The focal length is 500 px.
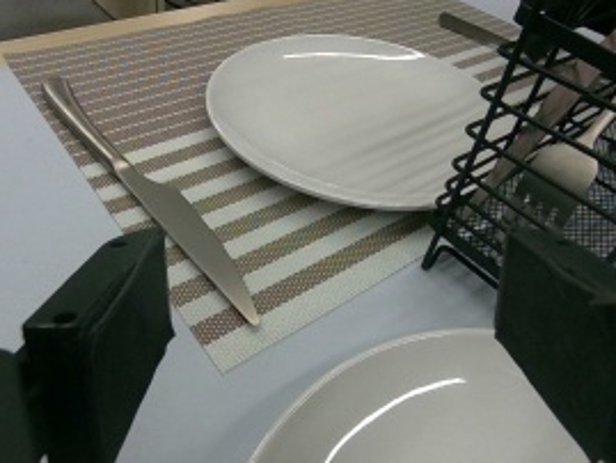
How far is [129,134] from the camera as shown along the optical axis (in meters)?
0.299

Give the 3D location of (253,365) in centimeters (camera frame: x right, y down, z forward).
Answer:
(-2.2, 5.4, 20.1)

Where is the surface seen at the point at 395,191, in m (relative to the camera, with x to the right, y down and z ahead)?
(0.049, -0.023, 0.280)

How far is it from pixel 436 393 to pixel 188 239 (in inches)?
5.13

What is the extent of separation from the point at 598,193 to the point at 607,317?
0.275 m

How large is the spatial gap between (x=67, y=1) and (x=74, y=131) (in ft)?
7.018

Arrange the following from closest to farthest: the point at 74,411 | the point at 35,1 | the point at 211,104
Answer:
1. the point at 74,411
2. the point at 211,104
3. the point at 35,1

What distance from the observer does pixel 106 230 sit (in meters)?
0.242

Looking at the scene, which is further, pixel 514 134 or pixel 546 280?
pixel 514 134

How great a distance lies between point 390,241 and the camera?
0.260 meters

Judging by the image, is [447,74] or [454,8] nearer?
[447,74]

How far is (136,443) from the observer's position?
0.174 meters

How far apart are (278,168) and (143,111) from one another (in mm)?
113

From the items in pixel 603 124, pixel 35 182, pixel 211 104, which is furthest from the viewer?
pixel 211 104

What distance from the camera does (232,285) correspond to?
222mm

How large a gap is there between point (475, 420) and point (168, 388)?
116 millimetres

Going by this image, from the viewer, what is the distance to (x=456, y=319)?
0.756 ft

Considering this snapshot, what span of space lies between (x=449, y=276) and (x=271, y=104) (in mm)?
164

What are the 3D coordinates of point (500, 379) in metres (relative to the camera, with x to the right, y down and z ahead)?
(0.074, 0.057, 0.193)

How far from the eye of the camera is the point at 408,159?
1.000 ft

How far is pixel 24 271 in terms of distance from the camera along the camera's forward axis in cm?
21.9

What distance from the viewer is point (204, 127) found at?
314mm

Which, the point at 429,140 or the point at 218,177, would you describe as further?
the point at 429,140
